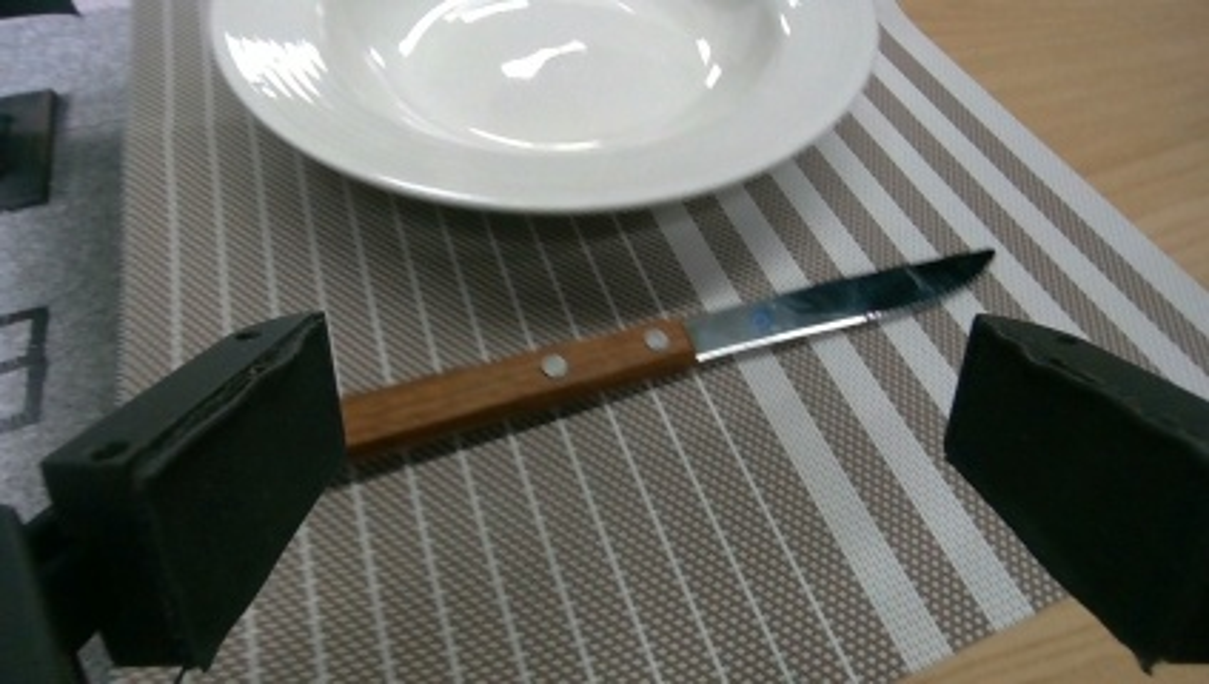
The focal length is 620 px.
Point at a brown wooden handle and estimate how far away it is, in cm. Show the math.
Location: (460, 400)
Endpoints: (510, 361), (523, 410)
Apparent span = √((523 − 510)² + (410 − 361)²) = 51 px
Real span ≈ 1.3 cm
Depth = focal length × real span ÷ apparent span = 620 × 1.3 ÷ 51 = 15.8 cm
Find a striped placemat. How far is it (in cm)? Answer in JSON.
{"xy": [719, 525], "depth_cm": 14.5}
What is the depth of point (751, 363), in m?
0.17
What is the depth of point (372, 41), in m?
0.21
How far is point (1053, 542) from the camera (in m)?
0.07
